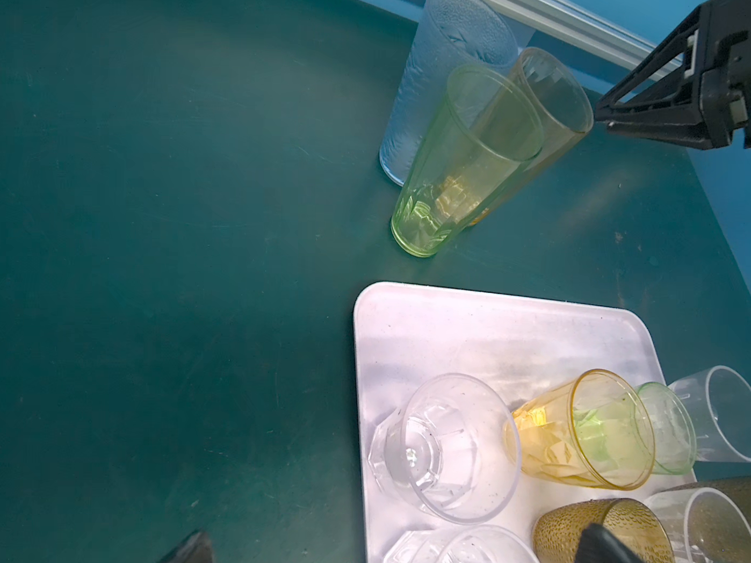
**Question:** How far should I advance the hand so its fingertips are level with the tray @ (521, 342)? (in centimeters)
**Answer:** Roughly 26.7 cm.

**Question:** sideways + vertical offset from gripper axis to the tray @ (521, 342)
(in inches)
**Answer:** Move 5.4 in to the right and 3.4 in down.

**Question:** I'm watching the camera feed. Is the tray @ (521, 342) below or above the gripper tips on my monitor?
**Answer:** In the photo, the tray @ (521, 342) is above the gripper tips.

